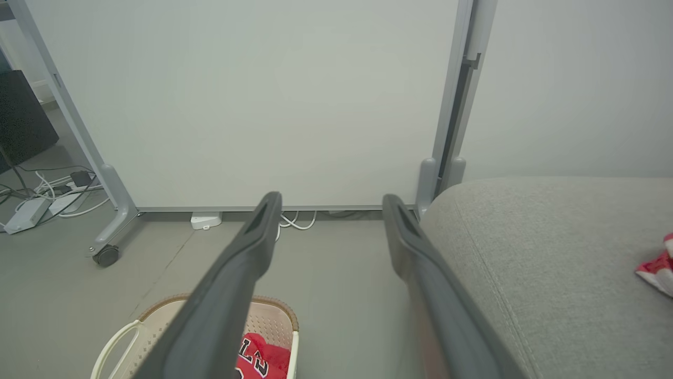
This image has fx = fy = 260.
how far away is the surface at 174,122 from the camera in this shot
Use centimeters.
That's 66.8 centimeters.
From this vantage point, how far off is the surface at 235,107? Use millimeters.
That's 640 millimeters.
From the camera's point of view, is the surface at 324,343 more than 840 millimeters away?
No.
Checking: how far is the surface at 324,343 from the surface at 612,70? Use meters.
Close to 0.890 meters.
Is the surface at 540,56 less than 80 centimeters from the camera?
Yes.
